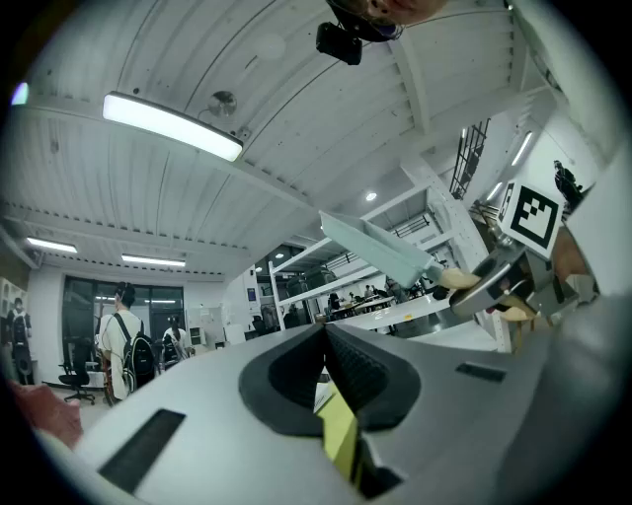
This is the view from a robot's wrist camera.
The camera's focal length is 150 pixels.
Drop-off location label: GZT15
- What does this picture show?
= It shows a wide fisheye view of a bright indoor workspace, with black gripper fingers in front and people in the background.
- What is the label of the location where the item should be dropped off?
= The drop-off location label is GZT15.
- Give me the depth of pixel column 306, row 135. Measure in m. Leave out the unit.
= 1.35
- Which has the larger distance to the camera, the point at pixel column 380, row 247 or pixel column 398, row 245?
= pixel column 398, row 245
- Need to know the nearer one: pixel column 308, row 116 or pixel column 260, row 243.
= pixel column 308, row 116
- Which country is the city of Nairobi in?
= Kenya
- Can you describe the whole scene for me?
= Black gripper fingers sit in the lower middle, with something yellow-green between or just below them, and a pale grey-green object is further off to the right near a cube with a black-and-white square marker. Behind them is a large white room with a ribbed ceiling and long bright lights. People wearing backpacks stand on the left, and tables are visible in the distance.
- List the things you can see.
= I can see black gripper fingers, a yellow-green object, a pale grey-green object, a cube with a black-and-white marker, people with backpacks, an office chair and ceiling lights.
